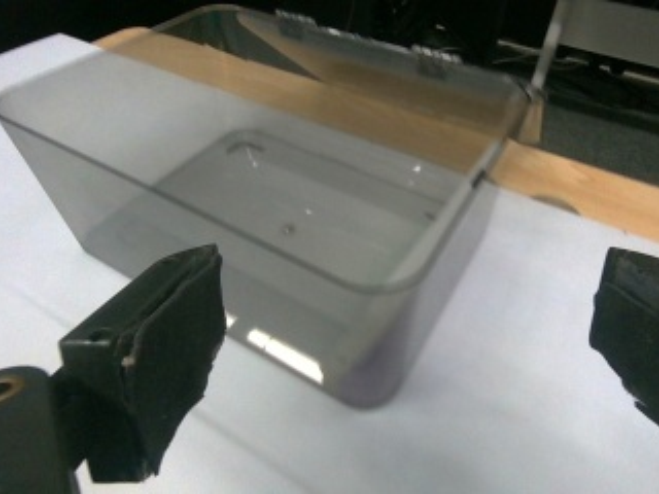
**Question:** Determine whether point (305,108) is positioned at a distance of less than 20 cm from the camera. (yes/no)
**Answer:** No

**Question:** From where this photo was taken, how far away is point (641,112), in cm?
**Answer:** Around 148.9 cm

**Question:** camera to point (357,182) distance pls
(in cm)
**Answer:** Around 33.5 cm

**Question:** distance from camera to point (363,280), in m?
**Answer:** Around 0.271 m

